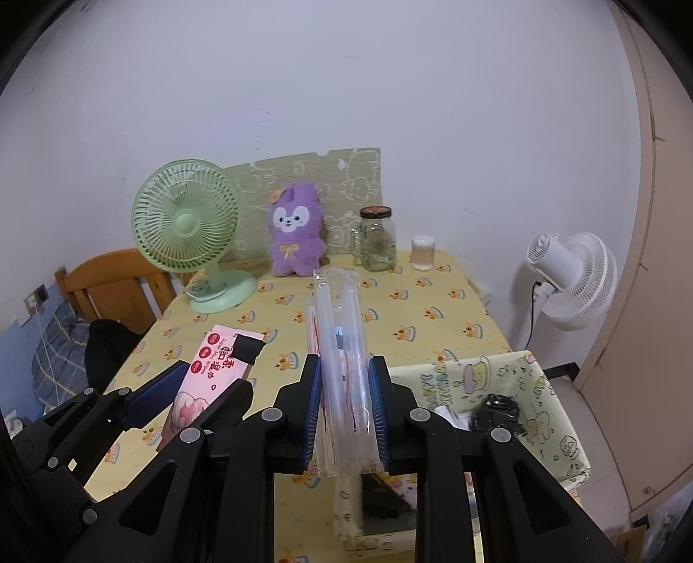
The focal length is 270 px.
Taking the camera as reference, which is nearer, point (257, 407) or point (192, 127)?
point (257, 407)

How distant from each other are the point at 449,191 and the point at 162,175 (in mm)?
641

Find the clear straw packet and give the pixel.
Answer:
(342, 347)

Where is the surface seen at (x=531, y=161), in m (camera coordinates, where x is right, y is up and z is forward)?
(0.520, 0.378, 0.536)

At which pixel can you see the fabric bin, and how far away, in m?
[550, 390], 0.177 m

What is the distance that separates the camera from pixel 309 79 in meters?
0.47

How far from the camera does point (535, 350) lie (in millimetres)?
902

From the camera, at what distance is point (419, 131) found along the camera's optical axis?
1.760ft

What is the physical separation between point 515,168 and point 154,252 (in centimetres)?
86.9

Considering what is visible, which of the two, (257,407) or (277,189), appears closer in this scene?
(257,407)

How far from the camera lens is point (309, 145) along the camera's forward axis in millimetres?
565

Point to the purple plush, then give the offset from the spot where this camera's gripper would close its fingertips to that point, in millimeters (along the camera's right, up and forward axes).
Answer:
[297, 234], offset (-107, 177, 453)

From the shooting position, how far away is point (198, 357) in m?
0.14

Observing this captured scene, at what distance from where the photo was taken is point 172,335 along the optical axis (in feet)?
1.51

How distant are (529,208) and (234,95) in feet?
2.82

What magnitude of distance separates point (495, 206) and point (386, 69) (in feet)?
1.51

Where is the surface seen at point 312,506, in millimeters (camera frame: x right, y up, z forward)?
(-32, -207, 203)

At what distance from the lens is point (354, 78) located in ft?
1.54

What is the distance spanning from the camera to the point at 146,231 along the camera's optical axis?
0.37 m

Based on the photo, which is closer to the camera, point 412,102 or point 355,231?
point 412,102
